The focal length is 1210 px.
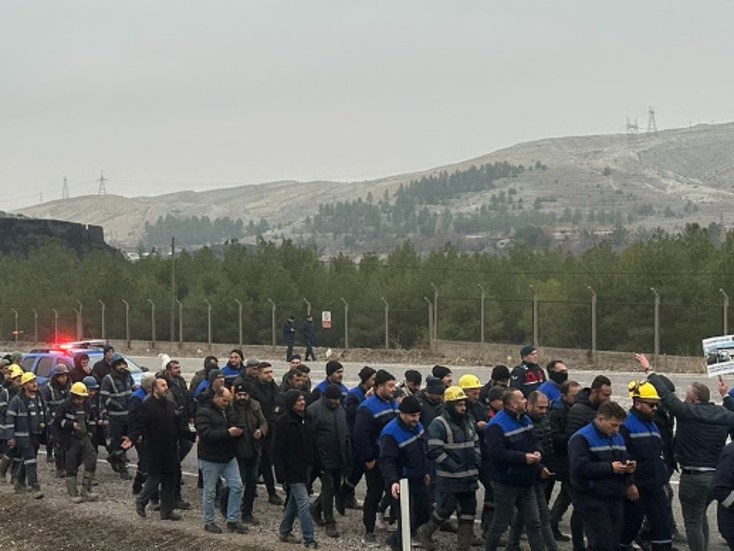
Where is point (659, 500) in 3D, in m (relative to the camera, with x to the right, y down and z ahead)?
(2.45, 1.92, 10.94)

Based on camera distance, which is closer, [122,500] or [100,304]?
[122,500]

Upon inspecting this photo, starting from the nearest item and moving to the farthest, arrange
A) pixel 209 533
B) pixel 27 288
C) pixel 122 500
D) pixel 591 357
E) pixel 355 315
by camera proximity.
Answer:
pixel 209 533 → pixel 122 500 → pixel 591 357 → pixel 355 315 → pixel 27 288

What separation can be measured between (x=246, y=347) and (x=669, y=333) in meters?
21.0

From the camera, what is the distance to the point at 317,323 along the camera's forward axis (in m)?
56.9

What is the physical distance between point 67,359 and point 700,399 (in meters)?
13.1

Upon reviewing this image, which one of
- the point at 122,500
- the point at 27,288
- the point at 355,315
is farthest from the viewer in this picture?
the point at 27,288

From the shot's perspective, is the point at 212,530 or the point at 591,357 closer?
the point at 212,530

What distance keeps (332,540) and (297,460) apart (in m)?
1.12

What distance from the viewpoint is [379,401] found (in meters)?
13.3

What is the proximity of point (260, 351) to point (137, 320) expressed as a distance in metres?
12.2

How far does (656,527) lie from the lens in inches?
440

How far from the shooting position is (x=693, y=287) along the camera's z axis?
147ft

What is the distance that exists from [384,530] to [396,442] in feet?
7.49

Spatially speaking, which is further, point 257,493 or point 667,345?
point 667,345

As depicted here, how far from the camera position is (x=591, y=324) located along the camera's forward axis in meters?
44.4

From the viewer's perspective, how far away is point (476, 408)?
13.1 m

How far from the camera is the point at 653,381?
12098 millimetres

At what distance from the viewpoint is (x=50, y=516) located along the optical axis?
51.9ft

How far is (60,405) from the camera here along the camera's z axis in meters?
17.2

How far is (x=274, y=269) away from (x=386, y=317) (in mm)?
14867

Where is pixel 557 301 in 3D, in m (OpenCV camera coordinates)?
(7.10, 1.00, 48.18)

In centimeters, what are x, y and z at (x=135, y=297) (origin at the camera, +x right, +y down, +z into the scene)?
(-1254, 122, 6504)
